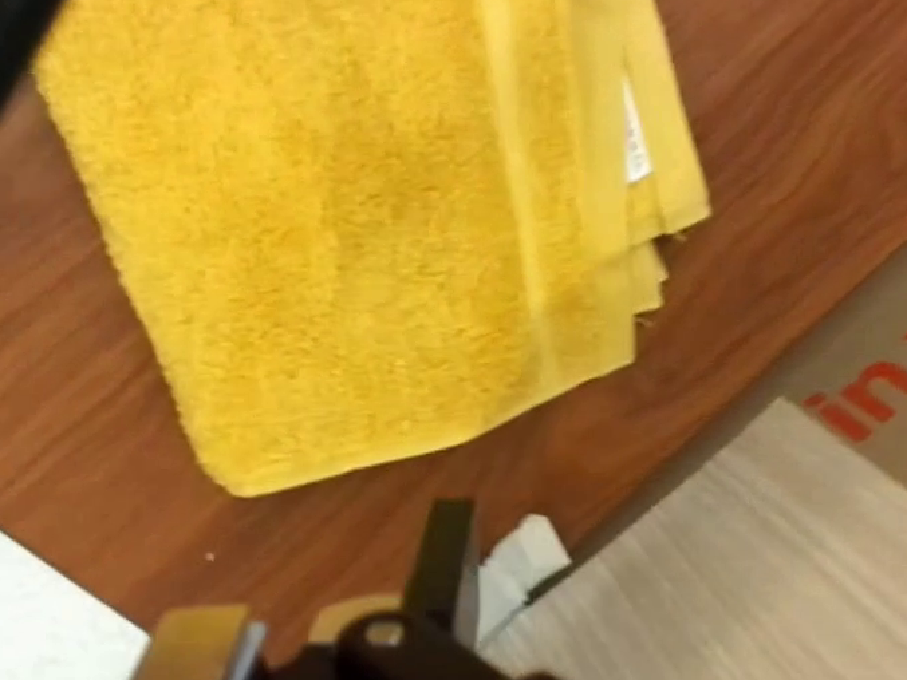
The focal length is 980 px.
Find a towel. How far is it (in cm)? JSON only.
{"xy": [335, 99], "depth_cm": 26.2}
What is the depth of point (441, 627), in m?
0.122
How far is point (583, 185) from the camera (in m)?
0.290
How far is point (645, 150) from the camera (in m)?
0.297
